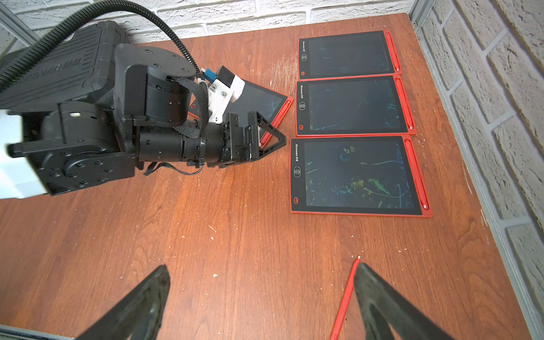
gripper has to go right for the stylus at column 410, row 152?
yes

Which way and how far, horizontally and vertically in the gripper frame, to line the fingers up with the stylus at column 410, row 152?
right: 267 millimeters; down: 45 millimeters

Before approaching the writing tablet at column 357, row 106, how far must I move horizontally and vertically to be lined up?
right: 195 millimeters; up: 15 millimeters

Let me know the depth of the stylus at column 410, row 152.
349 millimeters

